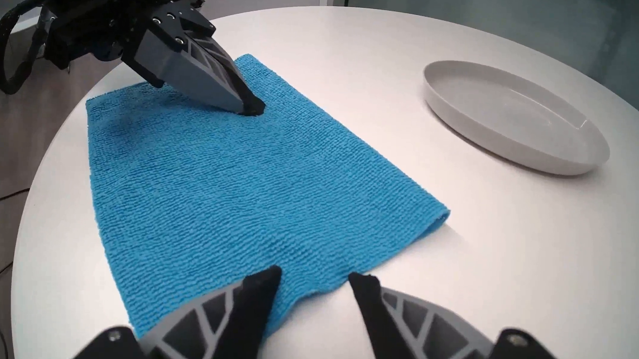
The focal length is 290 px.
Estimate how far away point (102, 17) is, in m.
0.14
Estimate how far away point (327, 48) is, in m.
0.34
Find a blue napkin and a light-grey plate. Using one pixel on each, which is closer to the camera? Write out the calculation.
Blue napkin: at (209, 196), depth ≈ 14.7 cm
Light-grey plate: at (499, 110), depth ≈ 27.1 cm
Comparison: 14.7 < 27.1
Closer: blue napkin
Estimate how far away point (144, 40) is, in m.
0.16
